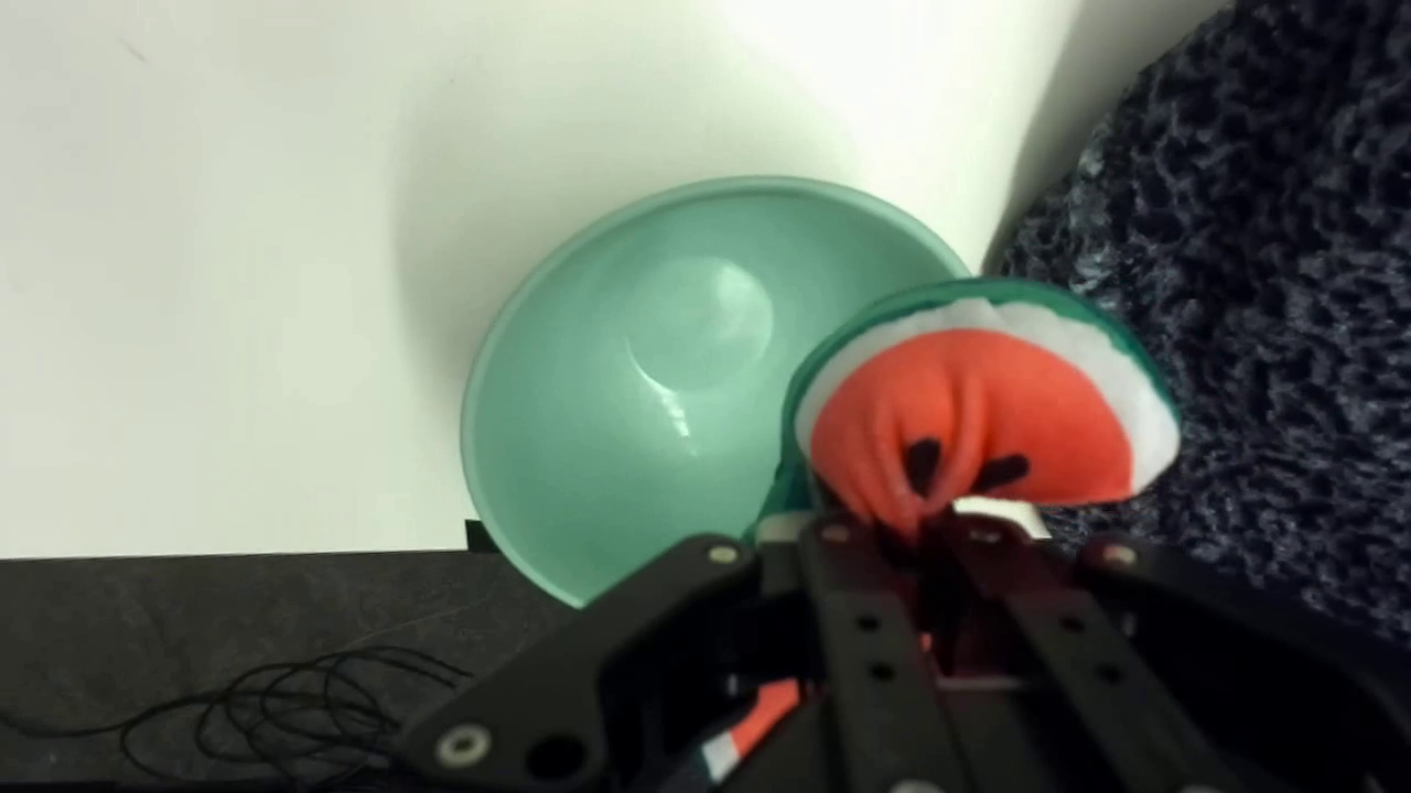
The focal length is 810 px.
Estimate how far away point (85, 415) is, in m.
0.303
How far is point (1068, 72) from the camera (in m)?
0.299
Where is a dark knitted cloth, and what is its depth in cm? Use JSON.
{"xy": [1221, 224], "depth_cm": 27.6}
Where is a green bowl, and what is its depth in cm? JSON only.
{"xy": [658, 328], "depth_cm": 30.8}
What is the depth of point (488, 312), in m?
0.310
